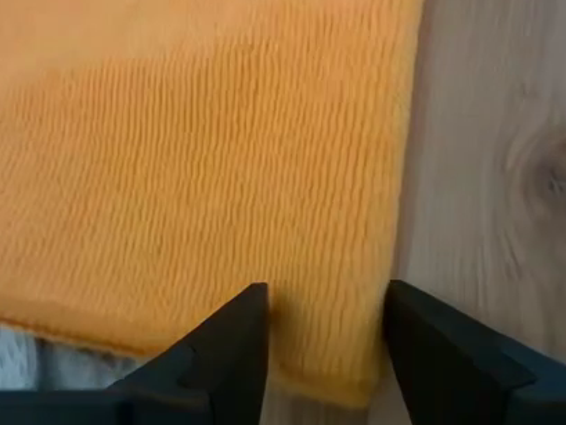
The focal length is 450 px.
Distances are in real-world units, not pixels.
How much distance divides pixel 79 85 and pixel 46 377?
0.090 metres

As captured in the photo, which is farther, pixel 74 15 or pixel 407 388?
pixel 74 15

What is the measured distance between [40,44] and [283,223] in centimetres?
11.4

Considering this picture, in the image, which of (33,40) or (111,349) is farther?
(33,40)

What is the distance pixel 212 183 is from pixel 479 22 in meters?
0.081

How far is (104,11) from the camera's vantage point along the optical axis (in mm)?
155

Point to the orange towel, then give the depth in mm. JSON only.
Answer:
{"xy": [155, 164], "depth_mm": 131}

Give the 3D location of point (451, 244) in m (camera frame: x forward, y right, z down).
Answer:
(0.105, 0.040, 0.008)

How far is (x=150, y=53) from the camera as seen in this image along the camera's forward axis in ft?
0.460

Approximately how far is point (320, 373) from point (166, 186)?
0.217 feet

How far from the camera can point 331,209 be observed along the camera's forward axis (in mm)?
111

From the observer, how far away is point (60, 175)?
0.455 feet

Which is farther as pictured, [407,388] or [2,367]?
[2,367]

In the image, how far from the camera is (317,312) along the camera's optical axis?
106mm

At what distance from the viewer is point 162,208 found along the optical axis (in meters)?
0.127

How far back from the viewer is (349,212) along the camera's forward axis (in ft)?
0.361

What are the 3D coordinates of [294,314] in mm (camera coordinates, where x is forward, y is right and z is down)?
(108, 3, 25)

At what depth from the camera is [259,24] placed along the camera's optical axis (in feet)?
0.433
